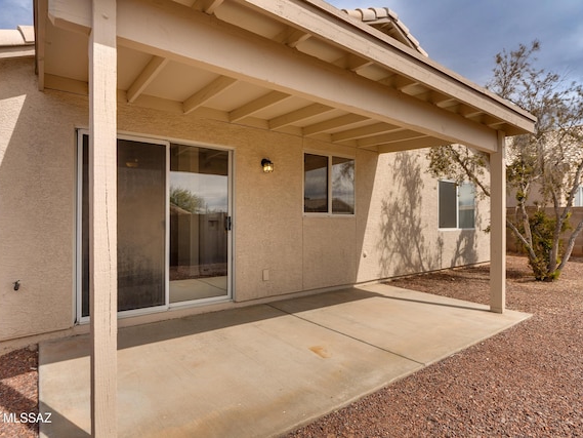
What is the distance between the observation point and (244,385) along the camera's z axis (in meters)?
3.13

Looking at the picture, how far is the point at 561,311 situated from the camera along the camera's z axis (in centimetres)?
577

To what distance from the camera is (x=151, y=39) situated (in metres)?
2.40

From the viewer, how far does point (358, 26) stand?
313 cm

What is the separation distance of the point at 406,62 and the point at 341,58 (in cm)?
74

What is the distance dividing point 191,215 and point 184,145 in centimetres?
109

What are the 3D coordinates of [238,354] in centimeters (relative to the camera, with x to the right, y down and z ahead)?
(-60, 153, 382)

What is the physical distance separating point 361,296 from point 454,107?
371 centimetres

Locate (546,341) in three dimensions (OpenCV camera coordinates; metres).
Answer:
(3.30, 1.58, 4.38)

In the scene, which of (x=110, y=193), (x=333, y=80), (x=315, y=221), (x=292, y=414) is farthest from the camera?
(x=315, y=221)

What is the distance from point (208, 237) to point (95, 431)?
347cm

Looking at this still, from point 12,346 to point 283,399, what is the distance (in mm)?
3289

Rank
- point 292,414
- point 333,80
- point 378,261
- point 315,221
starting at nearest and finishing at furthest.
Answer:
point 292,414
point 333,80
point 315,221
point 378,261

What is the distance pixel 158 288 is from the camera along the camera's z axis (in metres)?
4.93

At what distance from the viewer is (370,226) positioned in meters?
7.70

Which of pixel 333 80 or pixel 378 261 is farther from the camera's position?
pixel 378 261

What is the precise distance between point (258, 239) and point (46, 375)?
3376mm

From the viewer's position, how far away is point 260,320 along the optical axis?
16.5 feet

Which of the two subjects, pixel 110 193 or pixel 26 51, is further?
pixel 26 51

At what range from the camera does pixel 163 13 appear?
2.44 metres

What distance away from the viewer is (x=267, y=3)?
99.9 inches

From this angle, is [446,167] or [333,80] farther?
[446,167]

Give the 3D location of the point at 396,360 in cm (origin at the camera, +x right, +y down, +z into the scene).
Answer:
(114, 154, 368)
